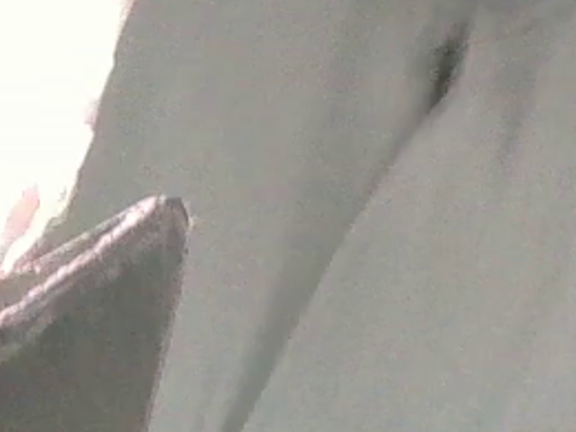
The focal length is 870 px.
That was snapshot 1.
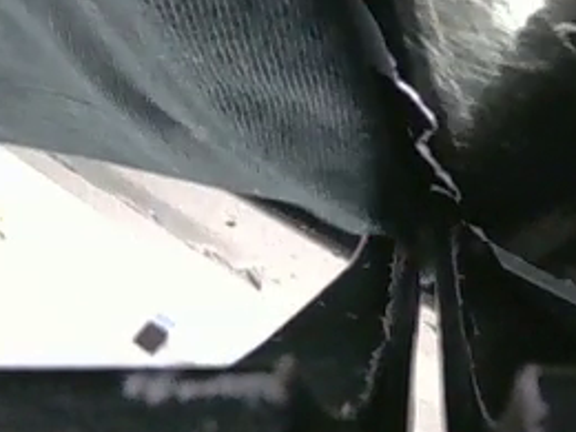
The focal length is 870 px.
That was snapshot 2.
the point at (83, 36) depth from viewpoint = 133 mm
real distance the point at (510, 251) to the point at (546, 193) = 23 mm
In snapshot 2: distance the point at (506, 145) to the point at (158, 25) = 41 mm
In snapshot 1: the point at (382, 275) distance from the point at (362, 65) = 75 mm
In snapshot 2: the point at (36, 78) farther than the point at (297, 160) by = 59 mm
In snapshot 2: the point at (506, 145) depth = 94 mm
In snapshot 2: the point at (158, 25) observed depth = 99 mm
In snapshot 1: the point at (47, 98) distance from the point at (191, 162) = 68 mm
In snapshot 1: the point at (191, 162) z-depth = 339 mm
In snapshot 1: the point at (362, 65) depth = 291 mm
